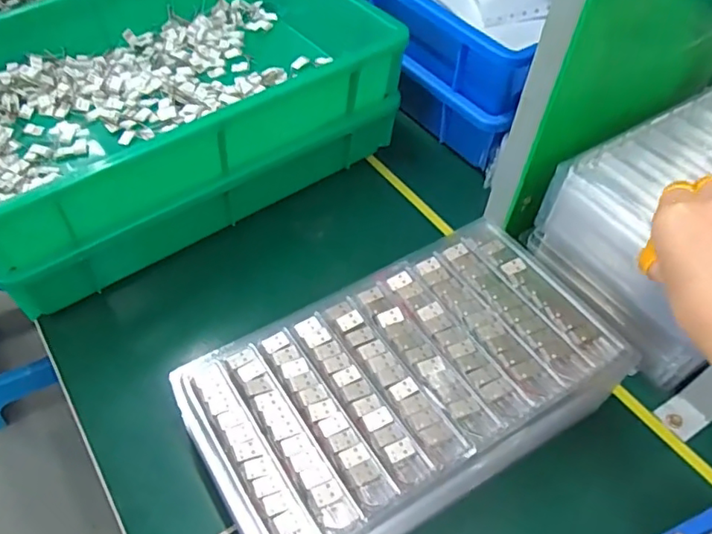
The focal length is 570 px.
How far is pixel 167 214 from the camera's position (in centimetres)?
51.7

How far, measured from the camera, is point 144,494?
0.428 metres

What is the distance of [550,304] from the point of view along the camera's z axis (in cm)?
45.1

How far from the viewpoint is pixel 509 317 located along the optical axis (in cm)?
44.2

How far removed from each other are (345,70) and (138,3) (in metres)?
0.271

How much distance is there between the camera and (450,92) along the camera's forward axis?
62.4 centimetres

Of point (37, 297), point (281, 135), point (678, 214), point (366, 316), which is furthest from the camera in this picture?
point (281, 135)

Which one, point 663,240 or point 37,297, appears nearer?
point 663,240

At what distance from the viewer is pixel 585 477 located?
17.43 inches

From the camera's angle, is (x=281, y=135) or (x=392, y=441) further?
(x=281, y=135)

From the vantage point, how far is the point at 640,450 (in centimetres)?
45.2

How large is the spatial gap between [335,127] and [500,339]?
11.06 inches

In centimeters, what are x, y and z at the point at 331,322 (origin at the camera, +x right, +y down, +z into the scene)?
(-1.9, 4.3, 43.2)

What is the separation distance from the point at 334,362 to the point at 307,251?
193 mm

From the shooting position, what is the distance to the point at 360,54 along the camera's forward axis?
55.3cm

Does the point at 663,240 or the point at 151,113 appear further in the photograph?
the point at 151,113

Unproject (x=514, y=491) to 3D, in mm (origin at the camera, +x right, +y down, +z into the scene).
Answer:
(119, 172, 437)

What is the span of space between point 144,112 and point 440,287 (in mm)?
363

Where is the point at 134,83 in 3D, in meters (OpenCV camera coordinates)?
(-0.241, -0.197, 0.615)

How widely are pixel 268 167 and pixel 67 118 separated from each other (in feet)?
0.736

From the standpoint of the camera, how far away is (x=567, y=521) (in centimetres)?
42.5

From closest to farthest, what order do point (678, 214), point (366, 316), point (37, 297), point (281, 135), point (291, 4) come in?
point (678, 214), point (366, 316), point (37, 297), point (281, 135), point (291, 4)

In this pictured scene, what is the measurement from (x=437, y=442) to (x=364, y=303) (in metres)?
0.120
